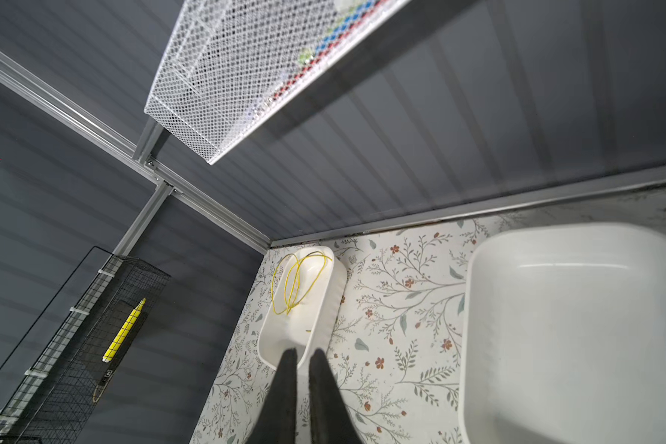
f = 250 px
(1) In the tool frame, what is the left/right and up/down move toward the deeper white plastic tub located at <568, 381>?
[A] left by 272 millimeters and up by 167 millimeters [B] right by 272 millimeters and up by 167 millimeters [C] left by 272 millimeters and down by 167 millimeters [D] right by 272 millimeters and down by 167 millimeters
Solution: D
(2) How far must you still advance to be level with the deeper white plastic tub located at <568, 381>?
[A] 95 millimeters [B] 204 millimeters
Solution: A
